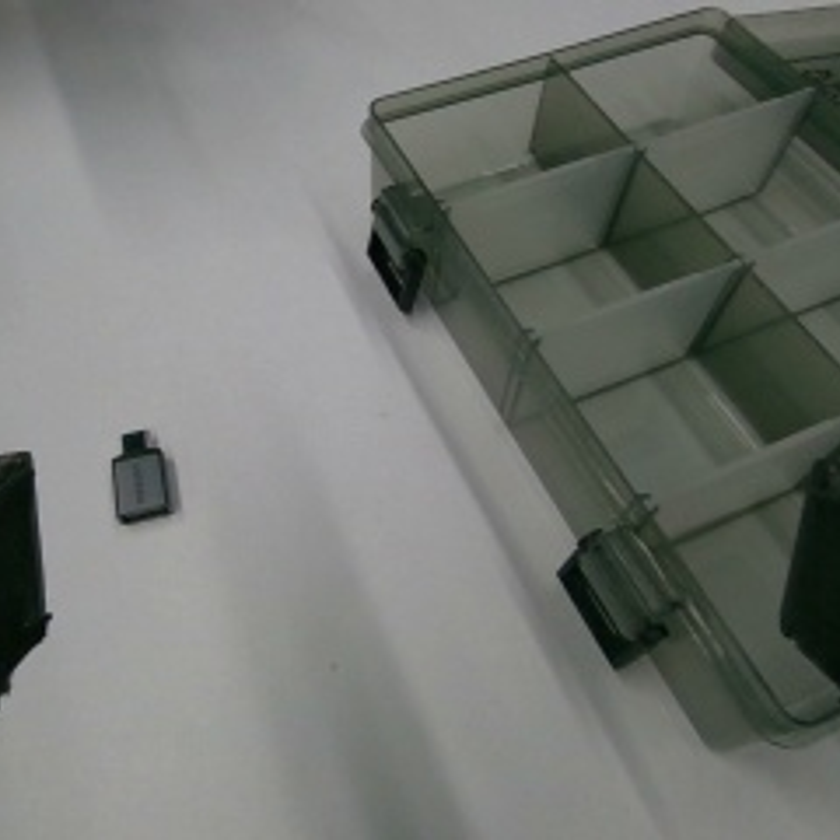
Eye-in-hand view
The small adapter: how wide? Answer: 15 mm.
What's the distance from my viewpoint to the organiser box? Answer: 201 mm.
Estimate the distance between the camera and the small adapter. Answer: 207 mm.
